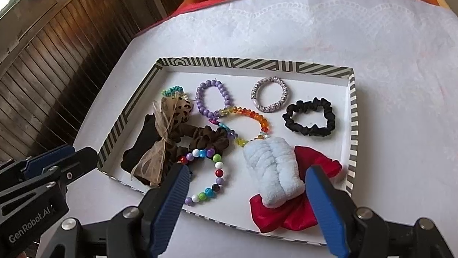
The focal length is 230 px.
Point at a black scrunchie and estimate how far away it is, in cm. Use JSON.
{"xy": [301, 105], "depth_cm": 29.1}
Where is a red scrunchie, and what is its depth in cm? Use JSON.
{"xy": [295, 214], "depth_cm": 19.6}
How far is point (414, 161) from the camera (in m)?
0.217
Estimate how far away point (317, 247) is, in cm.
19.2
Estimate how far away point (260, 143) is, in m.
0.236
